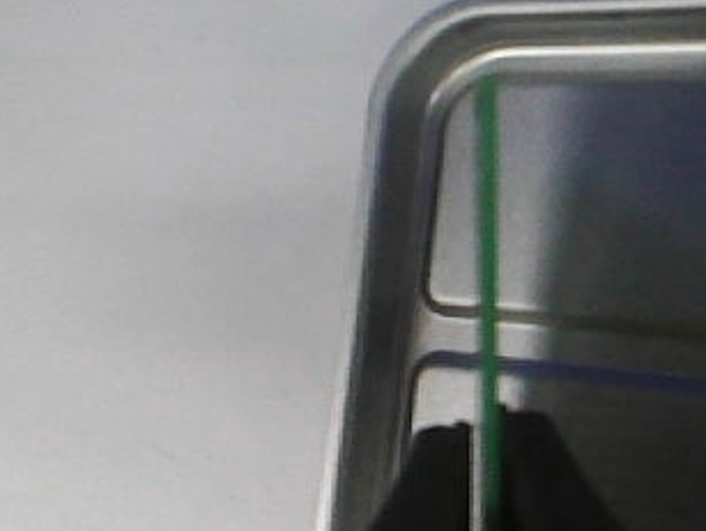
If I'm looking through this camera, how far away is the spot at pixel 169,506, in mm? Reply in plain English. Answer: The camera is separated from the spot at pixel 169,506 by 199 mm.
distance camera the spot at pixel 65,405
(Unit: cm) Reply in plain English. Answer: The estimated depth of the spot at pixel 65,405 from the camera is 21.4 cm.
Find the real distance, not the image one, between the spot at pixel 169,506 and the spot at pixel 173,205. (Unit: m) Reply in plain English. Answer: The distance of the spot at pixel 169,506 from the spot at pixel 173,205 is about 0.052 m.
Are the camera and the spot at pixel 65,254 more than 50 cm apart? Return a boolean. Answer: False
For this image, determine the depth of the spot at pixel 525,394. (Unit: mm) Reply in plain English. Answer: Along the camera's viewing axis, the spot at pixel 525,394 is 164 mm out.
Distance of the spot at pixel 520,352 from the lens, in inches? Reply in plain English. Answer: The camera is separated from the spot at pixel 520,352 by 6.5 in.
